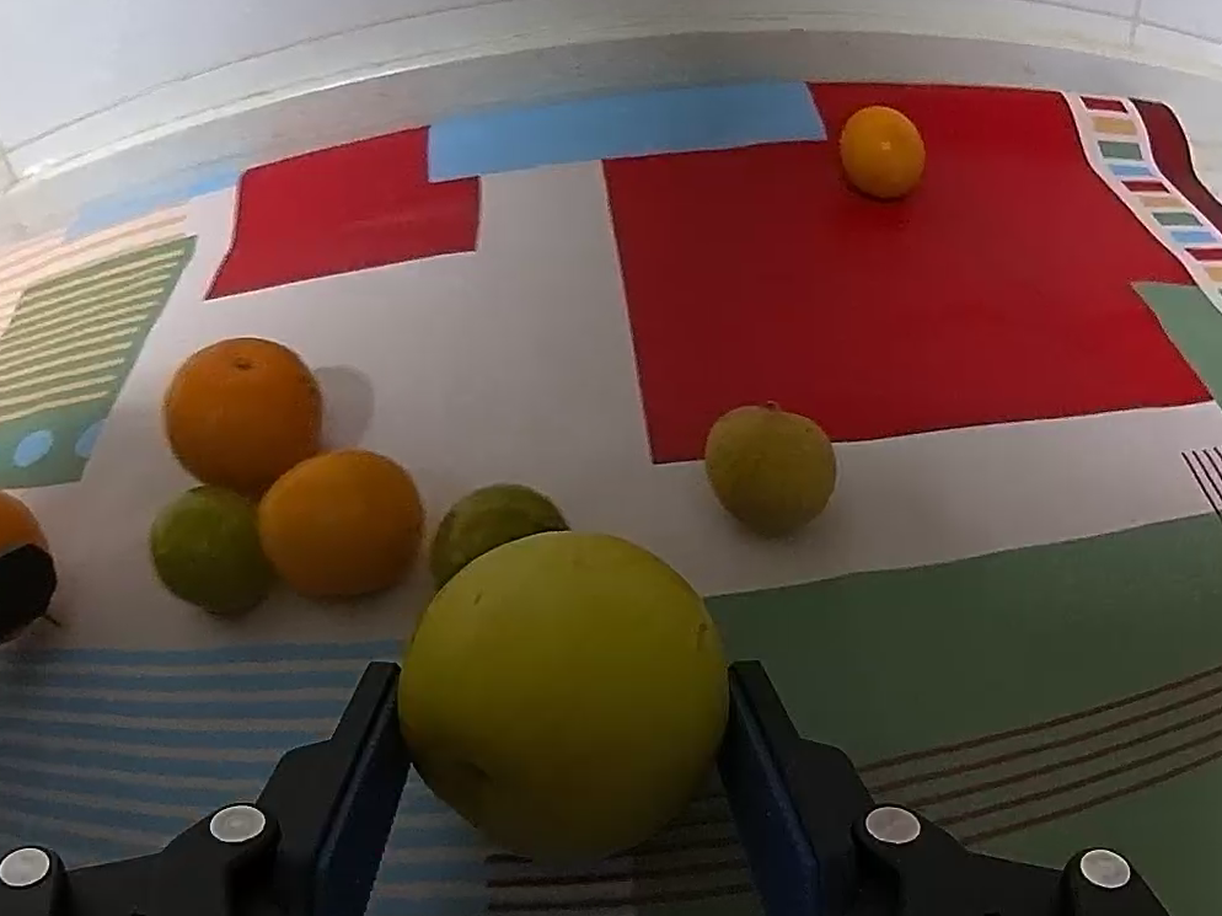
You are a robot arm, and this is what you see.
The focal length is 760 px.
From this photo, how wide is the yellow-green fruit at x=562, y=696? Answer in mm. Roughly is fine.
44 mm.
